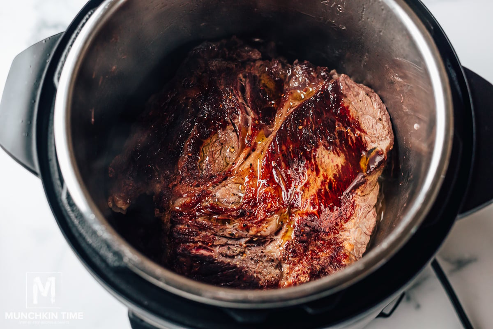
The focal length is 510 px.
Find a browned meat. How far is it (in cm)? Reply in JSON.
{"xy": [256, 168], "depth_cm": 36.1}
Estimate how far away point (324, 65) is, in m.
0.387
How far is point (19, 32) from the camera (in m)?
0.448
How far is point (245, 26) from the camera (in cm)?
37.5
